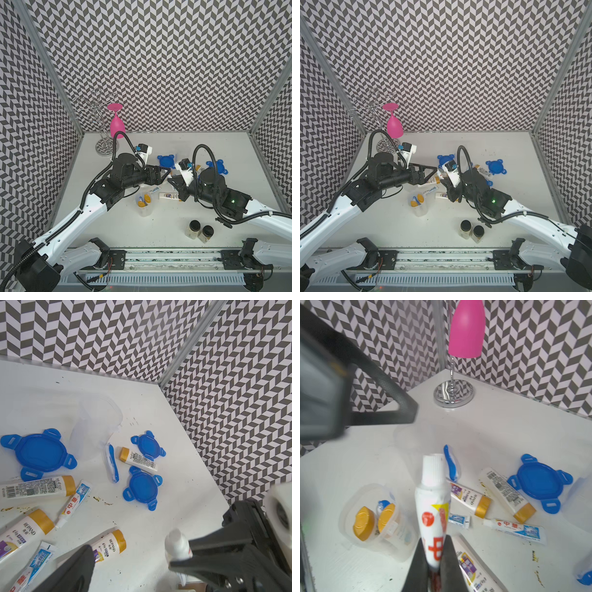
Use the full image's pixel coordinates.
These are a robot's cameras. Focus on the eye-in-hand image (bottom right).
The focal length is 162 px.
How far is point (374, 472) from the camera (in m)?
0.432
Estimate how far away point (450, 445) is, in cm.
45.2
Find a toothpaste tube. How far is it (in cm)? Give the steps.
Position in the image: (432, 502)
Opposite edges: (416, 512), (448, 512)
Apparent size = 448 - 416 = 32 px
True size ≈ 1.4 cm
Distance from the camera = focal length * true size / apparent size = 162 * 1.4 / 32 = 7.1 cm
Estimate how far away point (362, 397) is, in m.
0.612
